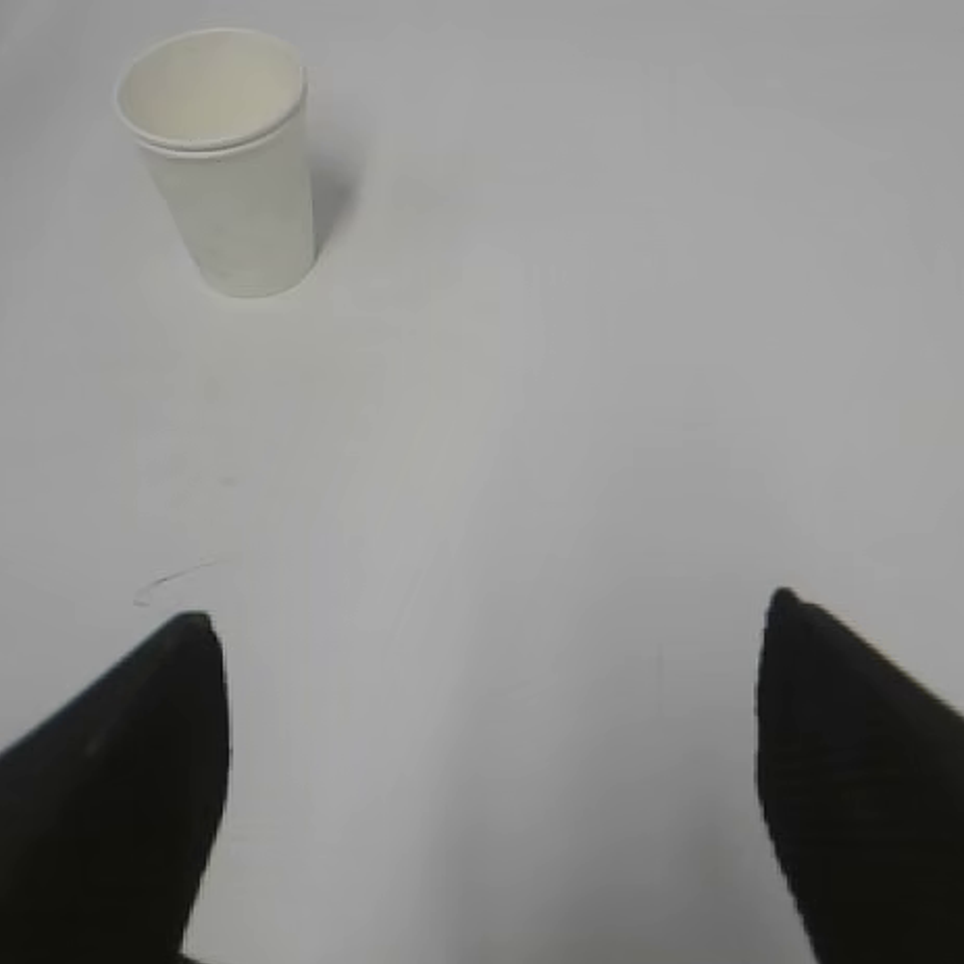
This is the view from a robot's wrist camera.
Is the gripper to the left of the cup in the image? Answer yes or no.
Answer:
no
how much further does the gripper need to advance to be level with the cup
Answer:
~34.7 centimetres
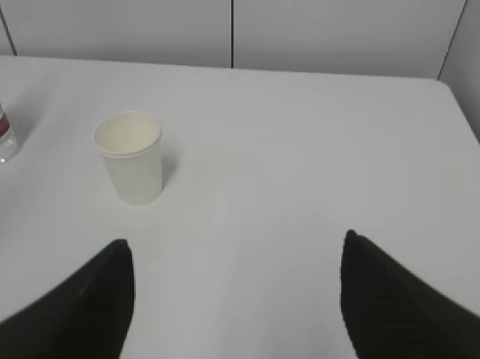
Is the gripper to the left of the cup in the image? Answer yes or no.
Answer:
no
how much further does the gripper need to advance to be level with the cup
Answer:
~34.4 centimetres
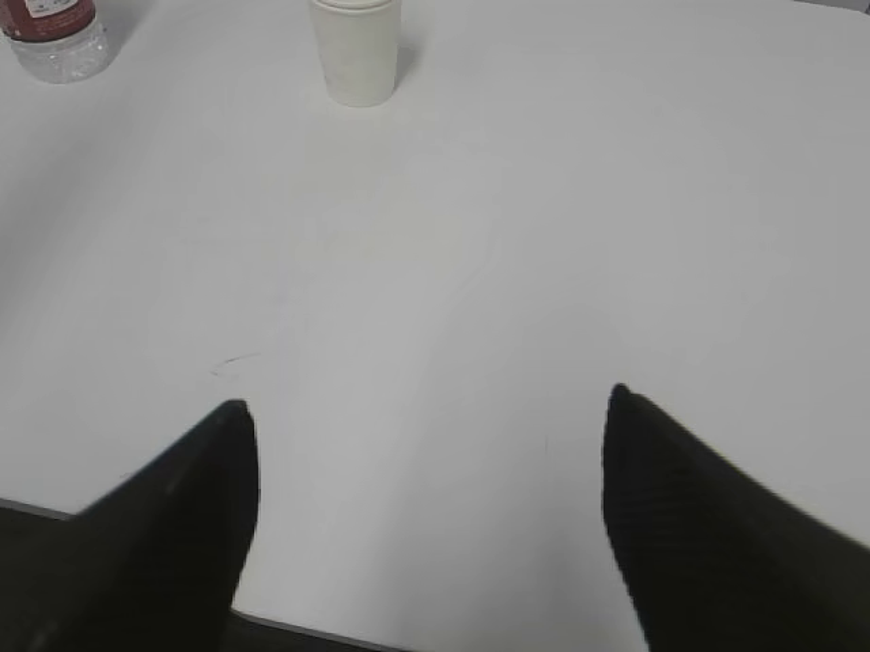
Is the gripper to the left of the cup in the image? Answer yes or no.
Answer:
no
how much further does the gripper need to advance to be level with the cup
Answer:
~36.7 centimetres
